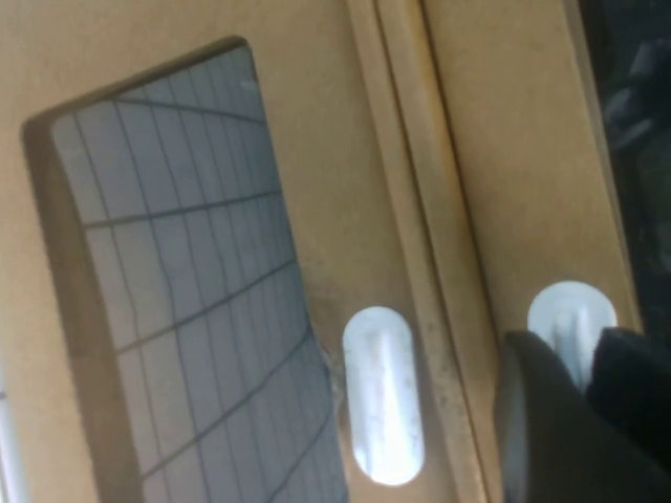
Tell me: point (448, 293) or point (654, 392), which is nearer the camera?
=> Point (654, 392).
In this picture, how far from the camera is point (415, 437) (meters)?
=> I'd estimate 0.138 m.
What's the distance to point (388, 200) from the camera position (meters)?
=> Depth: 0.130 m.
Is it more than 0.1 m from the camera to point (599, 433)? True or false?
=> false
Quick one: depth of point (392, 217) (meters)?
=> 0.130 m from the camera.
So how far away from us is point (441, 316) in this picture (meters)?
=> Around 0.127 m.
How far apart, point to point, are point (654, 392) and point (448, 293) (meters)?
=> I'd say 0.040 m.
